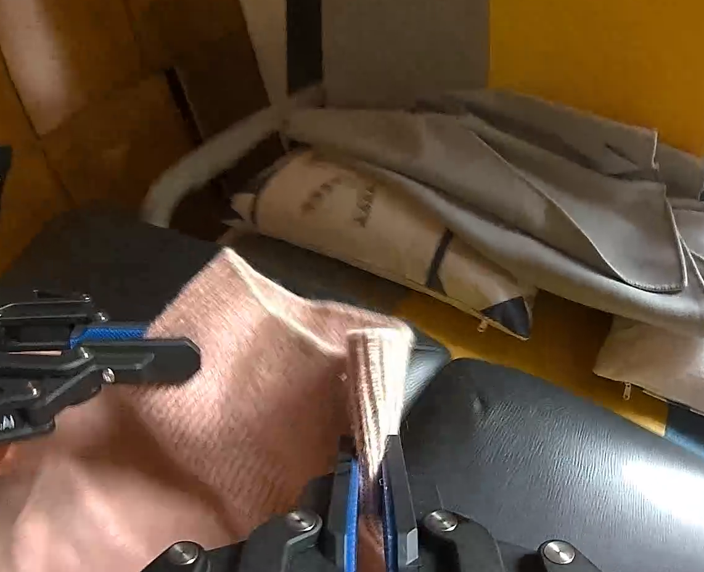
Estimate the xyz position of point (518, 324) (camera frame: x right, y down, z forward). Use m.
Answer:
(0.187, 0.039, 0.403)

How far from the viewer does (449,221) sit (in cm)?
43.9

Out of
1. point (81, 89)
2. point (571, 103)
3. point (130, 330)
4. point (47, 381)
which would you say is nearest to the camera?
point (47, 381)

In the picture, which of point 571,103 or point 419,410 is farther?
point 571,103

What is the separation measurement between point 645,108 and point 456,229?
359 mm

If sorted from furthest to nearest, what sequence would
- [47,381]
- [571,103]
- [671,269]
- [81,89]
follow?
[81,89] → [571,103] → [671,269] → [47,381]

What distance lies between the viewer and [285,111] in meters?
0.715

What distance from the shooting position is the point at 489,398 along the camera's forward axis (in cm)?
19.3

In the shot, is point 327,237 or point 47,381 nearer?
point 47,381

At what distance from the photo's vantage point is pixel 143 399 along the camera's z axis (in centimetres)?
16.5

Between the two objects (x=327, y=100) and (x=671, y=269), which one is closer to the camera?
(x=671, y=269)

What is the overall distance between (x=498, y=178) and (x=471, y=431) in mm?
346

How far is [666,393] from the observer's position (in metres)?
0.293

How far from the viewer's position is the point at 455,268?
43.1 centimetres

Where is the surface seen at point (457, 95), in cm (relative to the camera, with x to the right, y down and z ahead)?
(16.4, -31.3, 55.0)

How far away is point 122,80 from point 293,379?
1.069 meters

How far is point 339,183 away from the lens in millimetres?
542

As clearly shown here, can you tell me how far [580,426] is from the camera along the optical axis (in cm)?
16.9

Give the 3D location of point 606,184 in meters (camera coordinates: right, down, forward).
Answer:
(0.323, -0.144, 0.403)

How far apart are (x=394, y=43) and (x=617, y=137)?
429mm

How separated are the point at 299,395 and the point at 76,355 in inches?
3.79

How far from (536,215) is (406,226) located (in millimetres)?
158

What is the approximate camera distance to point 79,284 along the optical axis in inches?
15.61
